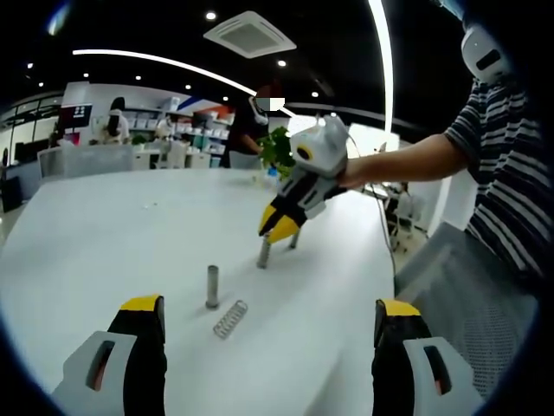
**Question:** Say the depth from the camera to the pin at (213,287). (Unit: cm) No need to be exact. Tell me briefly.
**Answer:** Estimated at 18cm.

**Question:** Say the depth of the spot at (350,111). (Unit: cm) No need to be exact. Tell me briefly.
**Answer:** Estimated at 387cm.

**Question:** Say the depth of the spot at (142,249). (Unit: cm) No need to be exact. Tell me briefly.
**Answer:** Estimated at 25cm.

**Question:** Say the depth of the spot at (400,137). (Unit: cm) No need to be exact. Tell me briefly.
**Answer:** Estimated at 360cm.

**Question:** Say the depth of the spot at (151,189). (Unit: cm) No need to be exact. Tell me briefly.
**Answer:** Estimated at 56cm.

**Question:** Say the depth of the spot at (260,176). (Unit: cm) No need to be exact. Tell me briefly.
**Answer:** Estimated at 93cm.

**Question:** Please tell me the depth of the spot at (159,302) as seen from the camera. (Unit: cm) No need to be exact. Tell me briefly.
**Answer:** Estimated at 9cm.

